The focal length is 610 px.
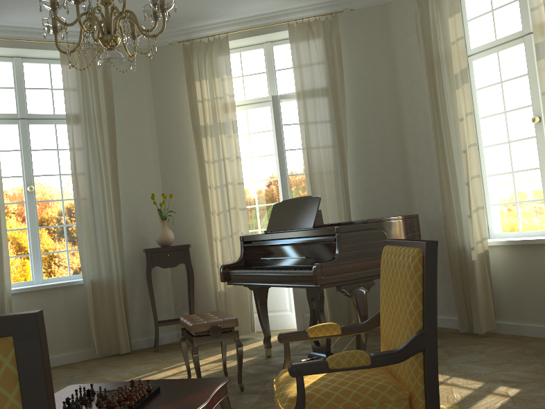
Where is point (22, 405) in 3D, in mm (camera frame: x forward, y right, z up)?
(1201, -493, -397)

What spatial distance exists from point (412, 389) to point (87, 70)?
18.1 ft

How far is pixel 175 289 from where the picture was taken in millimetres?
7200

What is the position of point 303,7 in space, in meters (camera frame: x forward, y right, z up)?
(6.81, 0.34, 2.18)

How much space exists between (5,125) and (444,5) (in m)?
4.73

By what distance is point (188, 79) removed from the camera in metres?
7.01

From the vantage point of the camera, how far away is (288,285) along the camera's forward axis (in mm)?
4805

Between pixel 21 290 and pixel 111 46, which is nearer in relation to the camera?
pixel 111 46

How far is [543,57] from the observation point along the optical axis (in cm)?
502

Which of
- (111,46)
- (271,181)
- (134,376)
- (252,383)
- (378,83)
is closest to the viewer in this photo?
(111,46)

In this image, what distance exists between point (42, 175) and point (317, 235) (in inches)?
142

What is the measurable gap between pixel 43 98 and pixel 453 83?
14.6 ft

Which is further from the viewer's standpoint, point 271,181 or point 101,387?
point 271,181

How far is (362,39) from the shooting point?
6.77 m

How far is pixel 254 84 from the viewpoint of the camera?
24.1ft

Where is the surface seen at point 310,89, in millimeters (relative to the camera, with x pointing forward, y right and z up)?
(6715, 411, 1259)

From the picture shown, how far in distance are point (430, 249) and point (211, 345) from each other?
188 inches

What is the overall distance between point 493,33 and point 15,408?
5.82m

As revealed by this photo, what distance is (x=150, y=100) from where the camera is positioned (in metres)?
7.27

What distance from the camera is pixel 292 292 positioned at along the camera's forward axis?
6876 millimetres

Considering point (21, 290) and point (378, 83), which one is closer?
point (21, 290)

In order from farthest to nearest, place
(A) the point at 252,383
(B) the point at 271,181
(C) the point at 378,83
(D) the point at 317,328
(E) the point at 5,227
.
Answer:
(B) the point at 271,181 > (C) the point at 378,83 > (E) the point at 5,227 > (A) the point at 252,383 > (D) the point at 317,328

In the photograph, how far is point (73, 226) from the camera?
22.9 ft
